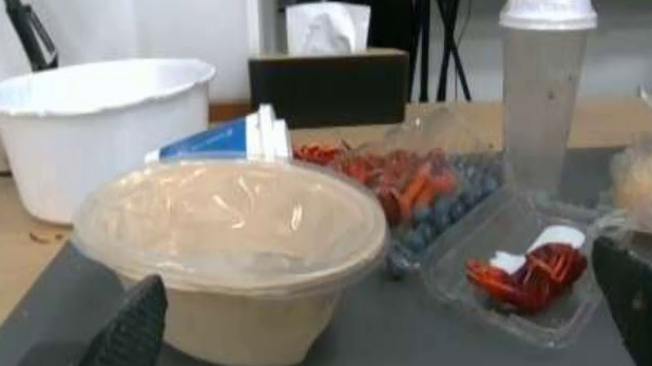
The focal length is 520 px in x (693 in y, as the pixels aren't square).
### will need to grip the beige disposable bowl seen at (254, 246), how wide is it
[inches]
roughly 6.2 in

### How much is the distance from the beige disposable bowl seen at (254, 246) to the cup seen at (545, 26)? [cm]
roughly 30.8 cm

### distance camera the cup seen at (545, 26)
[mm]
roughly 469 mm

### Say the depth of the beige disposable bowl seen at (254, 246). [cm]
roughly 37.3 cm

